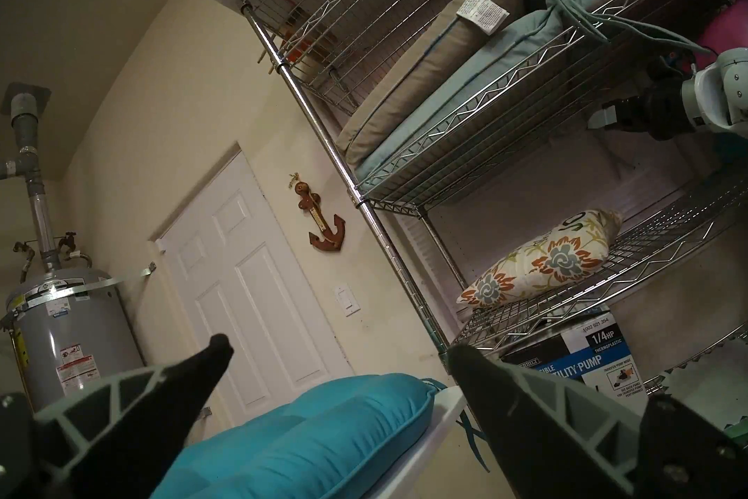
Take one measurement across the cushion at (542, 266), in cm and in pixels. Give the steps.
Real span ≈ 10.2 cm
Edges: (528, 242), (555, 288)
Span in pixels = √((555 − 528)² + (288 − 242)²) = 53 px
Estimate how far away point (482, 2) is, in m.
0.513
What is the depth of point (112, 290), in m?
1.939
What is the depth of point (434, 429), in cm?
44.0
